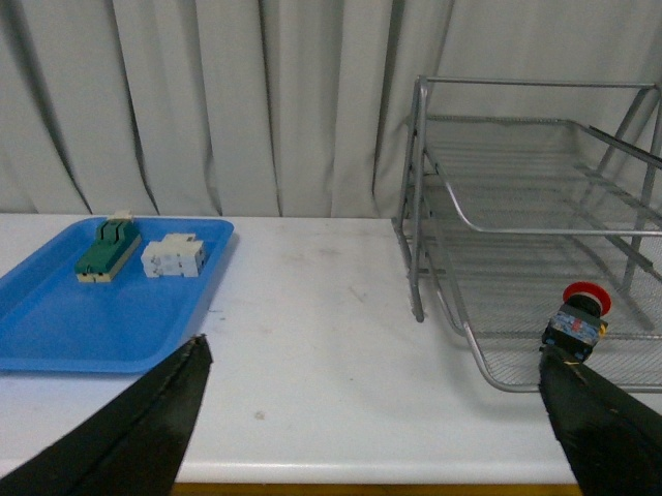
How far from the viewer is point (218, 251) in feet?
1.944

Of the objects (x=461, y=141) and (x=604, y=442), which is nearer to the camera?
(x=604, y=442)

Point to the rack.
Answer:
(517, 207)

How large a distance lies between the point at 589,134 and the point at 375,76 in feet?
1.085

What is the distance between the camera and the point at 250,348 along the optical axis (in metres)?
0.467

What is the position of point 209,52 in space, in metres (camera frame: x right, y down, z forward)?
(-0.173, -0.289, 0.587)

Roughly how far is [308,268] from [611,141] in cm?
44.3

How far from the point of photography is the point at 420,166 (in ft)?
1.645

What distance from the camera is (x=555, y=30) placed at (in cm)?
57.1

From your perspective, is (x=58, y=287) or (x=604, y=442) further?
(x=58, y=287)

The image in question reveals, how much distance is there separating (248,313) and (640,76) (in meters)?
0.661

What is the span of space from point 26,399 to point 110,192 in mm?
413

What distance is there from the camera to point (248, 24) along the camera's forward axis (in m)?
0.567

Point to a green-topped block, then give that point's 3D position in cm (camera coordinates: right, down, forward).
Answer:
[107,253], at (-31.4, -0.1, 57.6)

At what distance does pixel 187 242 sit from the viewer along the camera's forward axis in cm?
58.9

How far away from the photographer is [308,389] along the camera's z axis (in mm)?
419

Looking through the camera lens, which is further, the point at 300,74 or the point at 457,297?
the point at 300,74

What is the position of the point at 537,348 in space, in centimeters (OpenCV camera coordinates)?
(23.2, 10.6, 46.0)

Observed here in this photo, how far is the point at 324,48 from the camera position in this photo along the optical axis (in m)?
0.594

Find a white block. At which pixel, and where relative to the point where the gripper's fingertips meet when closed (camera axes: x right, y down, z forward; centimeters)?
(174, 255), offset (-22.3, -1.9, 46.2)
